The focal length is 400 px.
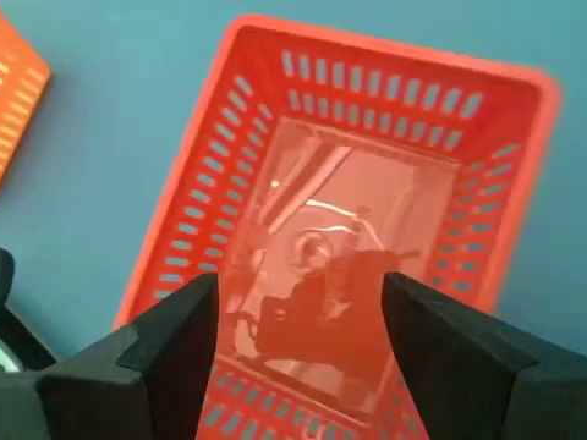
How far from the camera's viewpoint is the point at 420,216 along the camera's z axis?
18.2cm

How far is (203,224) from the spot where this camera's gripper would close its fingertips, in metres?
0.071

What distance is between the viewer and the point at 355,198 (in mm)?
187

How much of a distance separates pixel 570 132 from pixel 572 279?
2.53 inches

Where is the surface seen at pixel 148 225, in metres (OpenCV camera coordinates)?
(-0.079, 0.003, 0.208)

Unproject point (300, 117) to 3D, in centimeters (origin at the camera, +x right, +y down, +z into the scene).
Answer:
(0.3, -5.0, 19.7)

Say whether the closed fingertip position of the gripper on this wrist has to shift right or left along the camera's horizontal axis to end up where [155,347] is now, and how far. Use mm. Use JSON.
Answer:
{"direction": "left", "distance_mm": 24}

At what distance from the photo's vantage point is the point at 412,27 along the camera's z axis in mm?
201

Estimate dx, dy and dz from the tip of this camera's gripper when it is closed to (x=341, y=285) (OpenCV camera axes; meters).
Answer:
(0.021, 0.010, 0.075)

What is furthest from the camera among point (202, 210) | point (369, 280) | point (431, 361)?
point (369, 280)

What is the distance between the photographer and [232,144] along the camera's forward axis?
17.1cm

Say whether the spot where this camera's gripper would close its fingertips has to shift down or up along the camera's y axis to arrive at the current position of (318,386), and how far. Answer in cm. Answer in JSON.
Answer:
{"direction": "down", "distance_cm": 5.5}

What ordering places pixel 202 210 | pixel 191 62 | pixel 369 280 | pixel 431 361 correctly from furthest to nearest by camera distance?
pixel 191 62 > pixel 369 280 > pixel 202 210 > pixel 431 361

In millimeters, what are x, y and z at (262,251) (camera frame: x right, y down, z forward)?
(-16, 15, 191)

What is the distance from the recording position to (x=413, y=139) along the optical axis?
18.1cm

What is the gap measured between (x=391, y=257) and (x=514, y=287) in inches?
2.09

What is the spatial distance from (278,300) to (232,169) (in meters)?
0.065

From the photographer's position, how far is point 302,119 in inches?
7.75

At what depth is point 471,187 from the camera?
0.169 meters

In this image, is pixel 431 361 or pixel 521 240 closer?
pixel 431 361

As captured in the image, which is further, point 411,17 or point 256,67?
point 411,17

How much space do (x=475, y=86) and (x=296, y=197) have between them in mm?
87

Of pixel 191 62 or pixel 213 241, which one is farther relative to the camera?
pixel 191 62

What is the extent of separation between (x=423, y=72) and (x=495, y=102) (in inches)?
1.04

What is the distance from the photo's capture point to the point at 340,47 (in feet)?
0.461

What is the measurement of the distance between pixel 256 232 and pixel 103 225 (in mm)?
90

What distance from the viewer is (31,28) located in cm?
23.9
